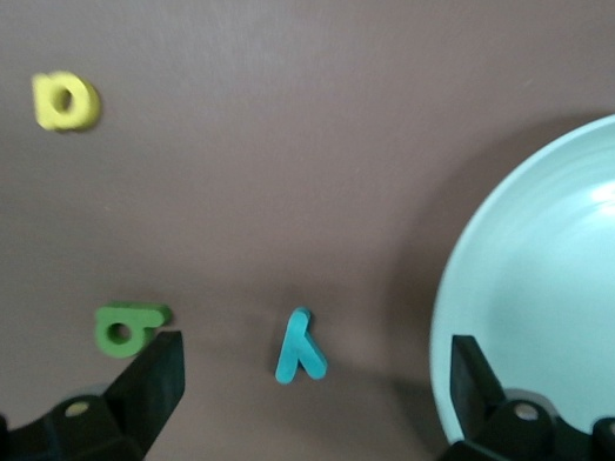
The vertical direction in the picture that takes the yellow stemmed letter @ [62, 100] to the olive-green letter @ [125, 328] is down.
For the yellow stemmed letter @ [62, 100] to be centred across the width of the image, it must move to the right.
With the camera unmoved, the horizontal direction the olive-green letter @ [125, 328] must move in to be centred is right.
